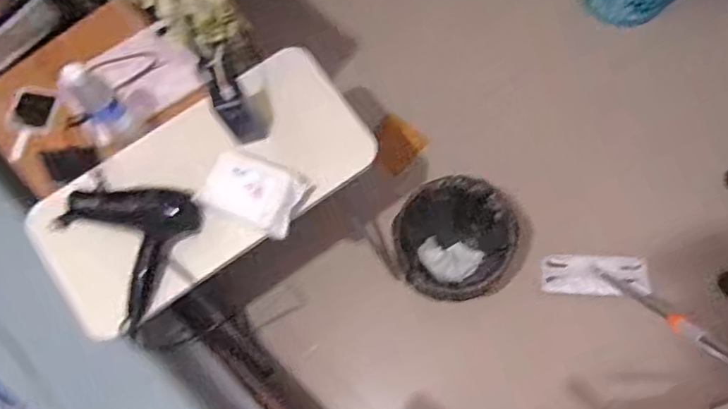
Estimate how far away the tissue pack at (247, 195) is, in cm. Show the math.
Opposite edges: (210, 170), (297, 214)
Physical span ~ 16.6 cm
Span in the image = sqrt((297 - 210)**2 + (214 - 170)**2) = 97 px
Focal length ~ 560 px
Depth = focal length * physical span / span in the image = 560 * 16.6 / 97 = 95.8 cm
